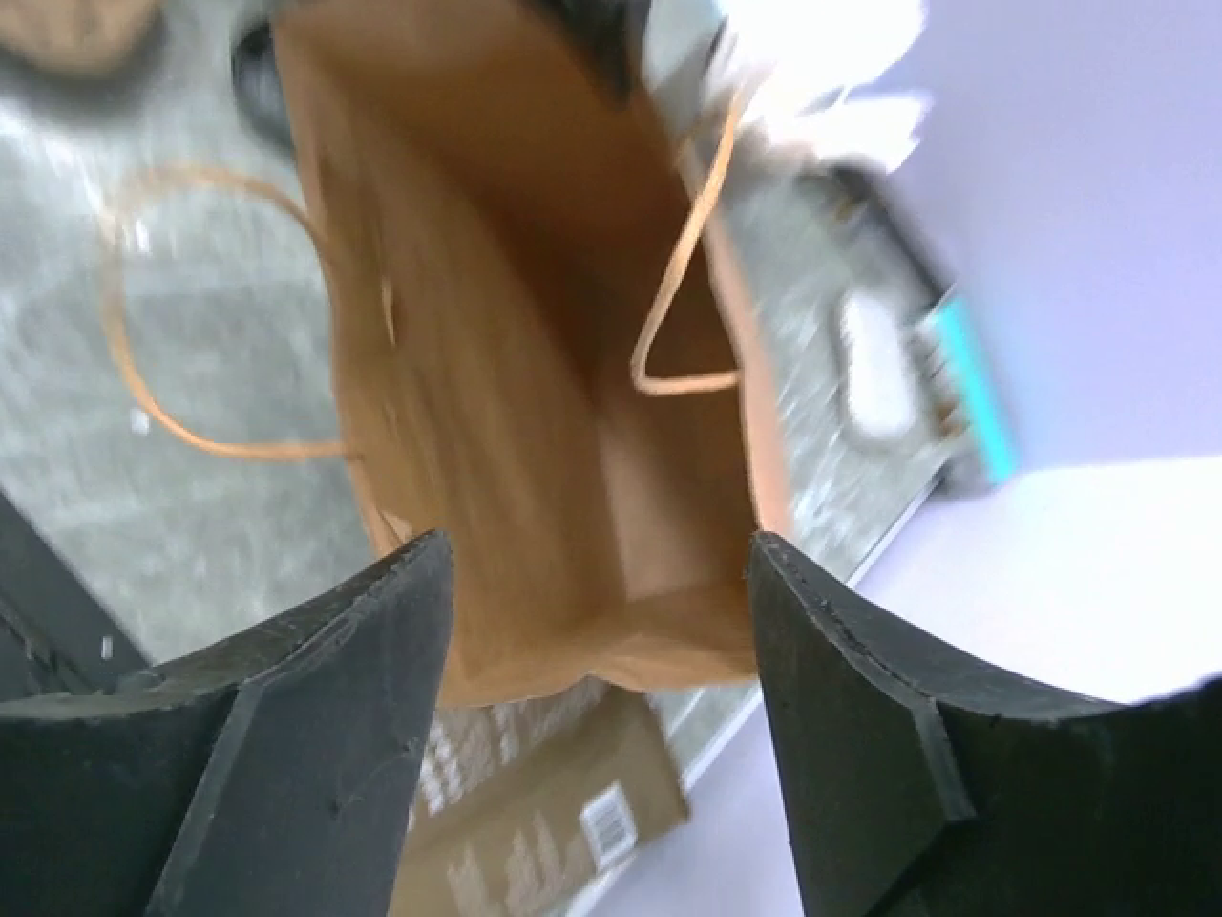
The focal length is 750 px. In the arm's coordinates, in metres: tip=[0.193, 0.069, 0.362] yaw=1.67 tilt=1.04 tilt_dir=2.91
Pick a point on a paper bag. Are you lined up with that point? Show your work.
Paper bag: at (499, 209)
Spot straight below the gripper: (339, 522)
Error right in the picture: about 0.067 m
Error up in the picture: about 0.179 m
Picture right, in the arm's axes = (cos(yaw), sin(yaw)) = (cos(1.67), sin(1.67)) = (-0.099, 0.995)
Picture up, in the arm's axes = (-sin(yaw), cos(yaw)) = (-0.995, -0.099)
Move = error right * picture right + error up * picture up = 0.067 * (-0.099, 0.995) + 0.179 * (-0.995, -0.099) = (-0.185, 0.049) m
New position = tip + move = (0.193, 0.069) + (-0.185, 0.049) = (0.008, 0.118) m
Distance to move = sqrt((-0.185)^2 + 0.049^2) = 0.191 m
Lined up (within 0.02 m)? 0.191 >= 0.02, so no
